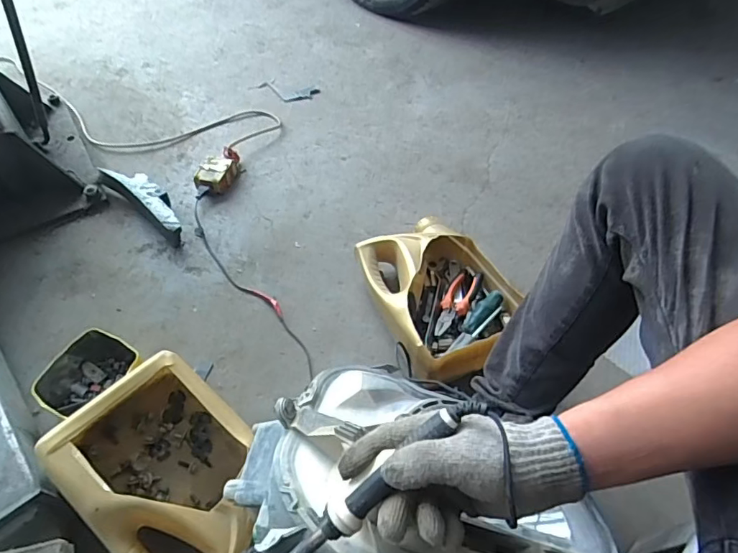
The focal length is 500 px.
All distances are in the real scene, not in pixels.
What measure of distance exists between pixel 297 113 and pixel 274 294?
23.10 inches

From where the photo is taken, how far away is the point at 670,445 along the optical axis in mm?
353

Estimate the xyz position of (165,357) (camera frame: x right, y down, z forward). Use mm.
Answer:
(-278, 110, 663)

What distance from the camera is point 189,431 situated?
27.82 inches

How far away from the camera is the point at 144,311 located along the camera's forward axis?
34.50 inches

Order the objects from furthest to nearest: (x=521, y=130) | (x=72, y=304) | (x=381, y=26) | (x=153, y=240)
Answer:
(x=381, y=26) → (x=521, y=130) → (x=153, y=240) → (x=72, y=304)

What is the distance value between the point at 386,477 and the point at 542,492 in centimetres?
10.9

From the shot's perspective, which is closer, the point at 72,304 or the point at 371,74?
the point at 72,304

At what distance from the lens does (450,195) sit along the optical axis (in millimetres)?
1096

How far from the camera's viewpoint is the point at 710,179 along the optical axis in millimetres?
480

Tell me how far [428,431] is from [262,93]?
1192mm

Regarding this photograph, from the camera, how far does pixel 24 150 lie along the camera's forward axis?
3.190 feet

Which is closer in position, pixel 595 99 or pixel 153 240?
pixel 153 240

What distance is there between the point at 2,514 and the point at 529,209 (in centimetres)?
100.4

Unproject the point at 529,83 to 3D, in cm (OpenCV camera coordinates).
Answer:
(42.7, -51.7, 137.6)

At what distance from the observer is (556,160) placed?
1.17 meters

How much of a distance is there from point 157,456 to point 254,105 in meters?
0.94

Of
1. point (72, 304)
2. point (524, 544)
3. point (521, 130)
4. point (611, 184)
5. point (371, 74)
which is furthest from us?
point (371, 74)

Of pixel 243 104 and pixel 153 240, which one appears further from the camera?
pixel 243 104

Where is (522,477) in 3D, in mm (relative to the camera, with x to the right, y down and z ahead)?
(104, 137, 350)

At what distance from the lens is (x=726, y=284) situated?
17.34 inches

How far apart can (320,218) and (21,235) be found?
0.62 m

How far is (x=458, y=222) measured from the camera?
1030 mm
